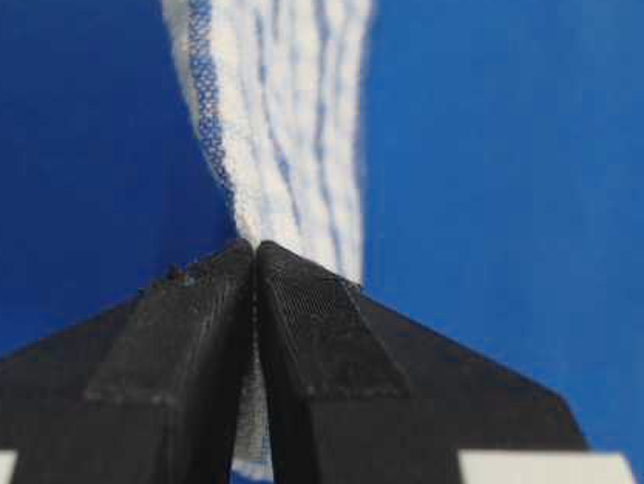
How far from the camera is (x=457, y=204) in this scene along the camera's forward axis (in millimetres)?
315

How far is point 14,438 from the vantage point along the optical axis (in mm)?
86

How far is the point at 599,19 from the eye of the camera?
34.2 centimetres

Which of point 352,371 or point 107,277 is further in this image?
point 107,277

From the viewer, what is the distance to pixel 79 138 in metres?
0.295

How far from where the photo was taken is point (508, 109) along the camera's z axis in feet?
1.071

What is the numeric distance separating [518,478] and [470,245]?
9.26 inches

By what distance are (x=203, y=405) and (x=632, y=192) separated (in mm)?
251

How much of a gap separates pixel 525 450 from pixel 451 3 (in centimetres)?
26.6

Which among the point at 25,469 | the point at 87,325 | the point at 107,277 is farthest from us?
the point at 107,277

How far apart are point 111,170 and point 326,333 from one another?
0.194 m

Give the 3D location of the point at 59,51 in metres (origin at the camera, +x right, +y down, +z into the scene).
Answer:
(-0.082, -0.059, 0.301)

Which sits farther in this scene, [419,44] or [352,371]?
[419,44]

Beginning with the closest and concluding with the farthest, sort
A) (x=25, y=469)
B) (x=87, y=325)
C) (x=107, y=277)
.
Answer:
(x=25, y=469) < (x=87, y=325) < (x=107, y=277)

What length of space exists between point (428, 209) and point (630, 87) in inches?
3.38

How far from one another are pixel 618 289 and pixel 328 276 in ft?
0.653

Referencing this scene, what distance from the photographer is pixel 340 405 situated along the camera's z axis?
0.306ft

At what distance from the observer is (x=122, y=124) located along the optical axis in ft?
0.977

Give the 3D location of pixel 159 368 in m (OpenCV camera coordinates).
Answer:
(-0.017, 0.013, 0.101)

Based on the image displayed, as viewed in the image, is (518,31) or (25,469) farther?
(518,31)

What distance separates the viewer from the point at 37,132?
0.964 feet

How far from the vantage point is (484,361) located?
0.346 ft

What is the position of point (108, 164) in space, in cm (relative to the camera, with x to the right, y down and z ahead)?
(-6.5, -2.3, 29.4)
